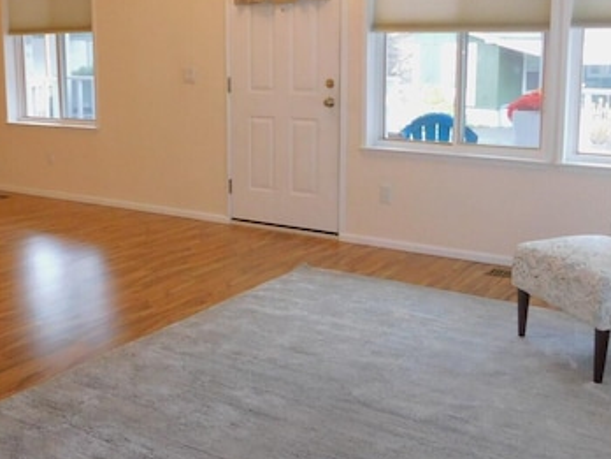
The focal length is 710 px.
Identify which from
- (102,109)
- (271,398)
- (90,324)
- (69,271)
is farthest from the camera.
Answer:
(102,109)

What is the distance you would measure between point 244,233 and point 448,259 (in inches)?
61.9

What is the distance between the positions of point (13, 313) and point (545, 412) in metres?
2.60

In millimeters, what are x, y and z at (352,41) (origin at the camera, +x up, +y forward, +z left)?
(1323, 4913, -327)

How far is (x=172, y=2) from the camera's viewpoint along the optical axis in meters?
5.63

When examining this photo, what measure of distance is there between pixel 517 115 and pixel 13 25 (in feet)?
16.1

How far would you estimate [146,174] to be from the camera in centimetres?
611

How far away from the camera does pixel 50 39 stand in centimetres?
668

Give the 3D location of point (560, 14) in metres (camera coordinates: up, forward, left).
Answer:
(1.27, 4.16, -1.51)

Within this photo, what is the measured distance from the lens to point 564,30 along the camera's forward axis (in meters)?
4.17

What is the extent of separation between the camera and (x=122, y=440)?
2.47 m

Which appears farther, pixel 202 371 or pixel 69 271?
pixel 69 271

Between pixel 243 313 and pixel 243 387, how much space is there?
2.78ft

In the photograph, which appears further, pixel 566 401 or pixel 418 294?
pixel 418 294

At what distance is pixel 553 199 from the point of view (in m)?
4.43

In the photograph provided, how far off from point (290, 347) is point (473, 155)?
2071mm

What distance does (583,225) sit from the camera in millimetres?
4359

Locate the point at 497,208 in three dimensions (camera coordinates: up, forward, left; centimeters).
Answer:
(14, 461, -123)

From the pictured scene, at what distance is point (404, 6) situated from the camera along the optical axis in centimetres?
471

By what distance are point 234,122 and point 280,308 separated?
2.24 m

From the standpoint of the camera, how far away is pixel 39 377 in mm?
2967

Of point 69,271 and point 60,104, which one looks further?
point 60,104

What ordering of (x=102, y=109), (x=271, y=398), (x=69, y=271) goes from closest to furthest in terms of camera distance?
(x=271, y=398) < (x=69, y=271) < (x=102, y=109)
